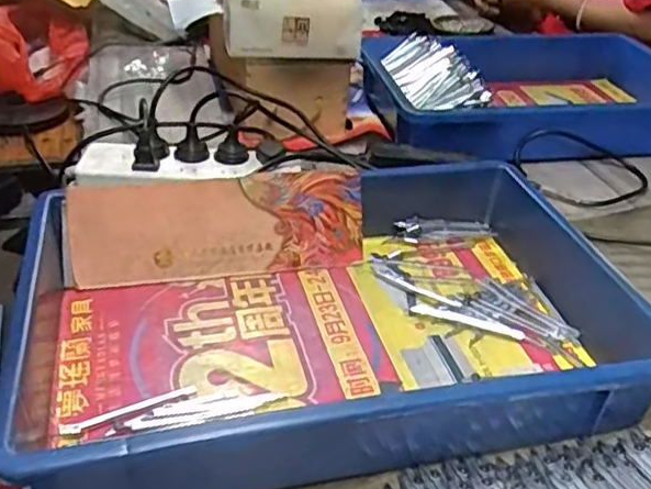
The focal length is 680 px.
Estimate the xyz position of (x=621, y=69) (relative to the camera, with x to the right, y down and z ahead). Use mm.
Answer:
(432, -254, 984)

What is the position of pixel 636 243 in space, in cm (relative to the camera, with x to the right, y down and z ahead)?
(31.2, -0.1, 67.8)

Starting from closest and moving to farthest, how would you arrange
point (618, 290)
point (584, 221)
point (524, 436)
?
point (524, 436) < point (618, 290) < point (584, 221)

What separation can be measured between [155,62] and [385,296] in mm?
521

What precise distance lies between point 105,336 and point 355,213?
0.750ft

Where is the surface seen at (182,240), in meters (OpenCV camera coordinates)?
(-0.118, -0.004, 0.567)

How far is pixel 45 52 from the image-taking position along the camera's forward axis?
99.9 cm

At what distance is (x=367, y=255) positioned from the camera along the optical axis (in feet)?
2.023

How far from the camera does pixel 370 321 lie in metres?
0.548

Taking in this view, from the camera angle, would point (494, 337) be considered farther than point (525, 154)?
No

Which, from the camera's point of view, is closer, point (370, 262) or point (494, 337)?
point (494, 337)

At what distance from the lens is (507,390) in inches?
16.00

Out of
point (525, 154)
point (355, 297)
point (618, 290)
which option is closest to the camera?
point (618, 290)

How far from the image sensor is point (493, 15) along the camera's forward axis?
1214 mm

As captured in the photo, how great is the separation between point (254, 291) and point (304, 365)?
9.6cm

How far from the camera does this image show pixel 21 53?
0.917 meters

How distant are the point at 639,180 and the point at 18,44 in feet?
2.627

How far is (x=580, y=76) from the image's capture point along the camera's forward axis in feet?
3.212

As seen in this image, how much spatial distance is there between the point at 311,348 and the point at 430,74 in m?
0.421

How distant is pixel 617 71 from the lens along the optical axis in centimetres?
98.6

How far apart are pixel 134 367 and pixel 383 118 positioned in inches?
20.97

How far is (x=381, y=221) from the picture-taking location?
2.088 ft

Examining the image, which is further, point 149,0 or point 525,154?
point 149,0
